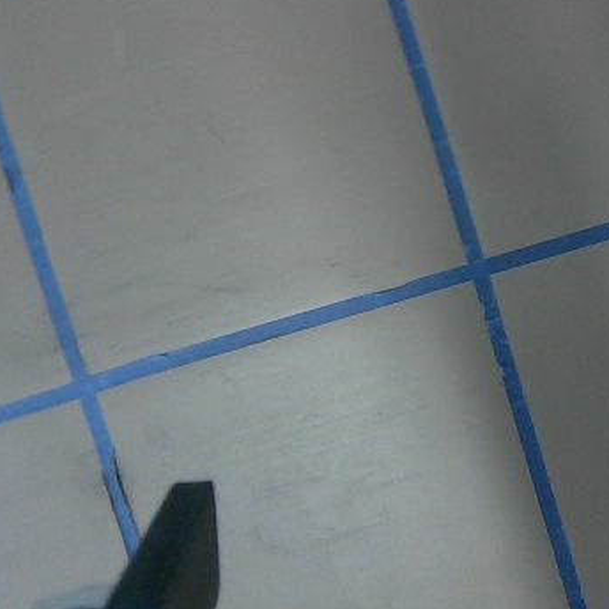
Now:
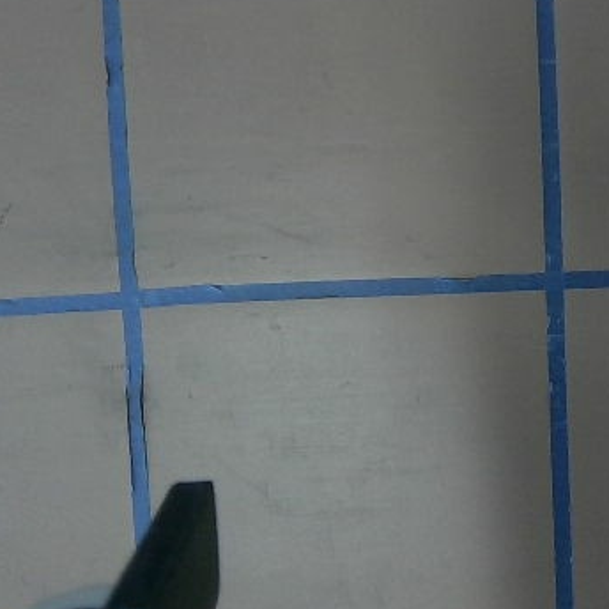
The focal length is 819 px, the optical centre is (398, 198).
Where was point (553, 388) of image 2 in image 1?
[503, 370]
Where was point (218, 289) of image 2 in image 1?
[164, 357]
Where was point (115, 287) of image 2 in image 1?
[67, 379]
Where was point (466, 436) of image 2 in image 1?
[433, 436]
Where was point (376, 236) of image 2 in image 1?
[300, 270]
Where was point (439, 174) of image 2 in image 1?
[345, 196]
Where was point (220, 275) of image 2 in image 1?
[163, 343]
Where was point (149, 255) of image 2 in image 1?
[91, 342]
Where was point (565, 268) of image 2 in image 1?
[485, 255]
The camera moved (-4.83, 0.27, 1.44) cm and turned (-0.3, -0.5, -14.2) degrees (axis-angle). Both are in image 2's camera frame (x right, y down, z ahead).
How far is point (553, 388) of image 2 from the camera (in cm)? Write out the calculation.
Match in image 1: (503, 370)
Lens distortion: small
Without the rotation = (503, 370) rotated by (0.3, 0.5, 14.2) degrees = (465, 387)
Disparity in x = 465 - 553 = -88 px
Pixels from centre = 465 - 398 = 67 px
Depth = (focal length * move right - pixels from centre * move ahead) / disparity = (819 * (-4.83) - 67 * 1.44) / (-88) = (-3955.77 - 96.48) / (-88) = -4052.25 / (-88) = 46.0 cm
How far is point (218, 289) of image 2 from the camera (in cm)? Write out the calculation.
Match in image 1: (164, 357)
Lens distortion: small
Without the rotation = (164, 357) rotated by (0.3, 0.5, 14.2) degrees = (141, 291)
Disparity in x = 141 - 218 = -77 px
Pixels from centre = 141 - 398 = -257 px
Depth = (focal length * move right - pixels from centre * move ahead) / disparity = (819 * (-4.83) - (-257) * 1.44) / (-77) = (-3955.77 - (-370.08)) / (-77) = -3585.69 / (-77) = 46.6 cm
